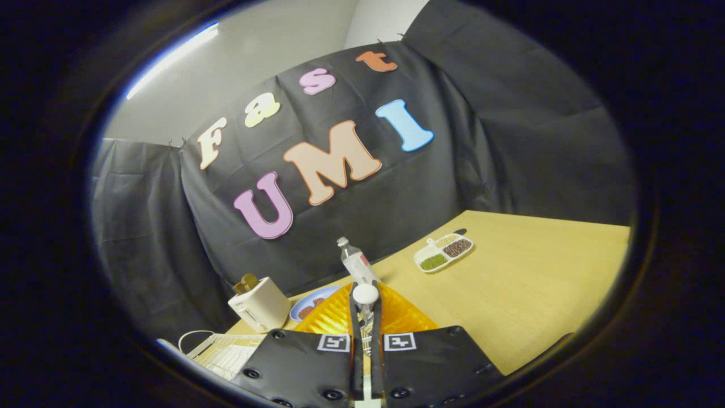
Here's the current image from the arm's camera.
* **lens-to-surface at (297, 285) distance:** 83.2 centimeters
* **lens-to-surface at (495, 134) distance:** 65.2 centimeters
* **lens-to-surface at (357, 266) distance:** 44.3 centimeters
